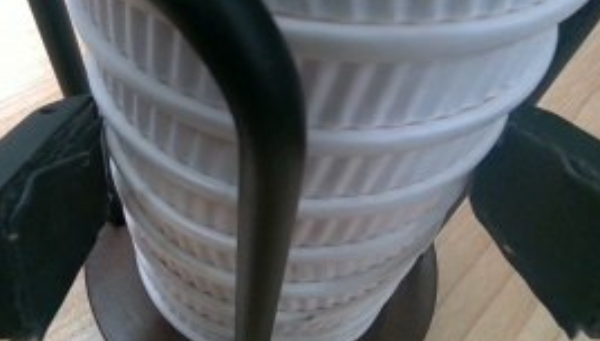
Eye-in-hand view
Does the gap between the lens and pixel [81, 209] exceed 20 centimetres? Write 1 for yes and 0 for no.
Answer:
0
